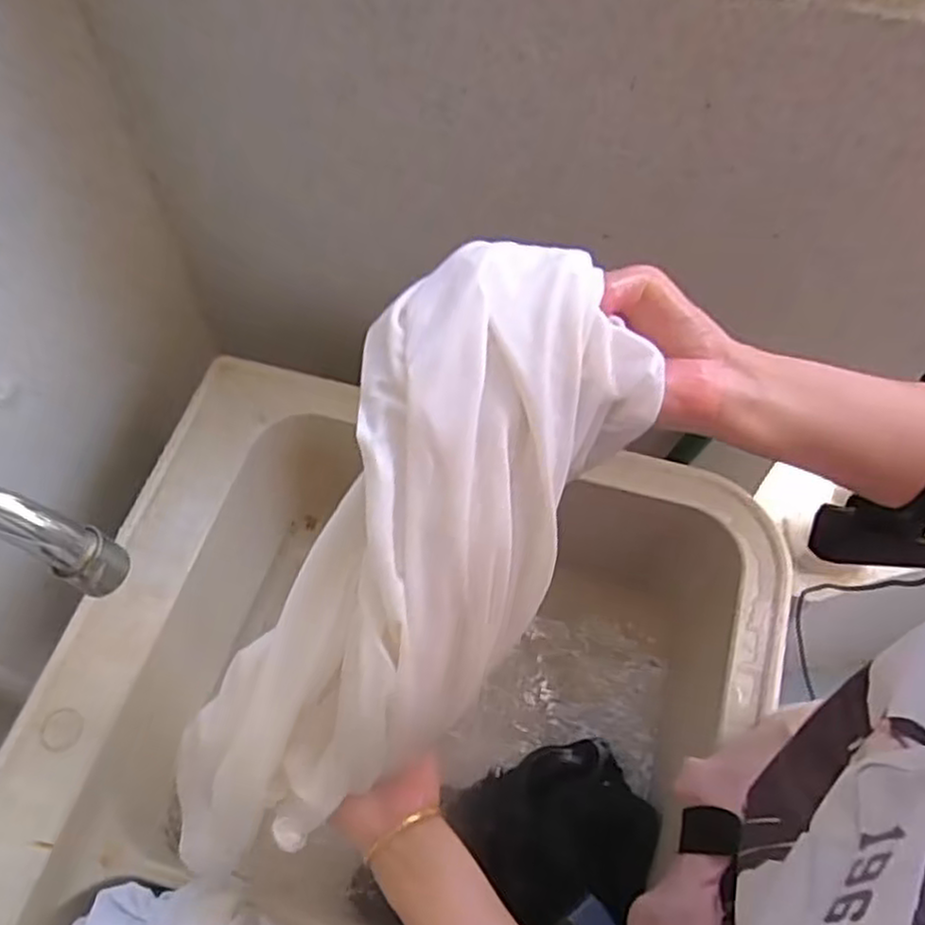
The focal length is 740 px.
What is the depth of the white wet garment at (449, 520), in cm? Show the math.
Edge pixels: (587, 252), (204, 875)
Real size ~ 39.4 cm
Size in pixels = sqrt((587 - 204)**2 + (875 - 252)**2) = 731 px
Distance = focal length * real size / size in pixels = 740 * 39.4 / 731 = 39.9 cm
